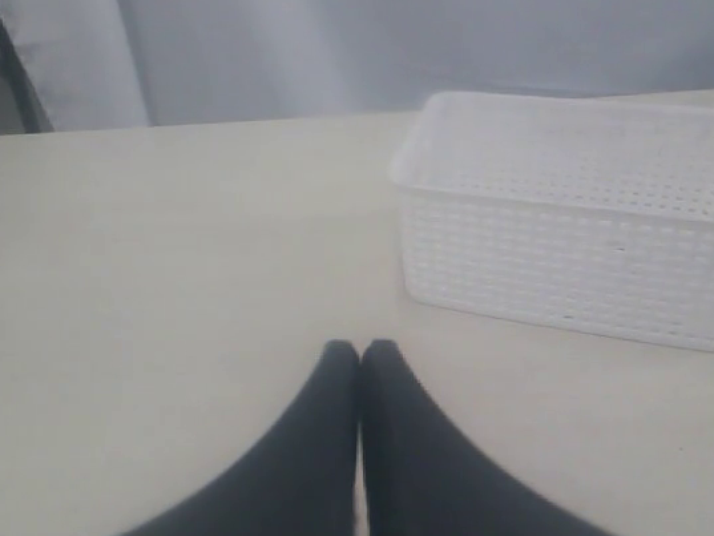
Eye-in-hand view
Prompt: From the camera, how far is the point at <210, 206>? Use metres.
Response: 0.532 metres

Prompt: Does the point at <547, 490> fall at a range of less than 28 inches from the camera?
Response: yes

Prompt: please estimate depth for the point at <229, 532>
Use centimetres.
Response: 5.9 centimetres

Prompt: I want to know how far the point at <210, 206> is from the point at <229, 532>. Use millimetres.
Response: 490 millimetres

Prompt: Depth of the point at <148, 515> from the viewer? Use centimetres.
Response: 30.9 centimetres

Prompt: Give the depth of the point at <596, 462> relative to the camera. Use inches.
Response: 12.6 inches

